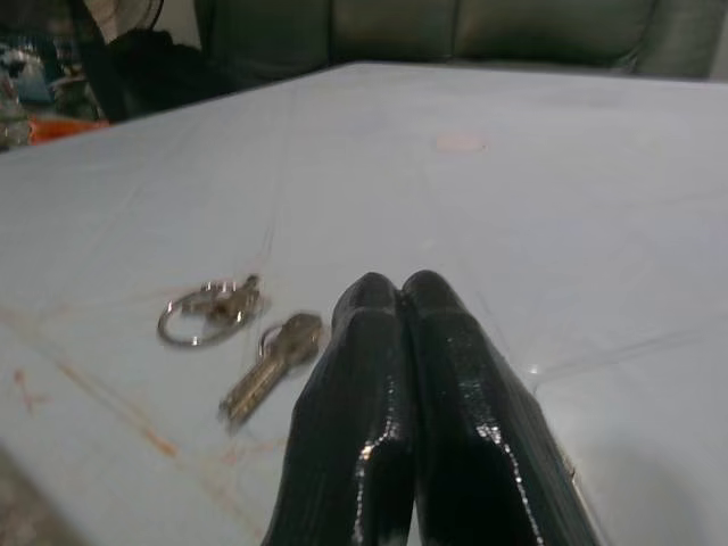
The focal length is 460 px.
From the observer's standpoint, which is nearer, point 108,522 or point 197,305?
point 108,522

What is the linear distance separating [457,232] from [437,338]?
21.8cm

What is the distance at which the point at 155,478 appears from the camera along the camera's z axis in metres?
0.150

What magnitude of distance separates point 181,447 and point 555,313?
16.5 cm

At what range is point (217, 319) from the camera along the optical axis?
8.44 inches

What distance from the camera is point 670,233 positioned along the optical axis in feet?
0.890

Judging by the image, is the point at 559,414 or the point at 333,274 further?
the point at 333,274

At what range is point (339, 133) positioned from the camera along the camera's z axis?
0.470m

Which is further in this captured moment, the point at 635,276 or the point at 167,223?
the point at 167,223

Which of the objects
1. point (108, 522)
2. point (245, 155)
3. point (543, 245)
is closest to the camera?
point (108, 522)

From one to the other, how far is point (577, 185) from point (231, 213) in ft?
0.813

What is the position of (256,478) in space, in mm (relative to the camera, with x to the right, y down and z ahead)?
(-35, 68, 149)

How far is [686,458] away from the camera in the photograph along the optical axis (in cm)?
14.6

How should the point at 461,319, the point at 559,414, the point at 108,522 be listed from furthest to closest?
the point at 559,414 > the point at 108,522 > the point at 461,319

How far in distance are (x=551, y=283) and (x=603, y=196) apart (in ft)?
0.417

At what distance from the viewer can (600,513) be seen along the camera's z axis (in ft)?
0.434

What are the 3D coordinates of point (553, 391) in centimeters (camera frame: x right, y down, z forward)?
(7.1, 4.7, 17.2)

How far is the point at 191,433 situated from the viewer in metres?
0.164

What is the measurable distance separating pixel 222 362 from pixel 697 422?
17.8 cm

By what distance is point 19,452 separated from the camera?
0.528ft

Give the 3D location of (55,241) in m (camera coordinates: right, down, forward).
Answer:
(-0.192, -0.015, 0.287)

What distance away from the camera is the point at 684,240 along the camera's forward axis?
0.867 feet

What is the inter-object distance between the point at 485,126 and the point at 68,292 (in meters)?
0.394
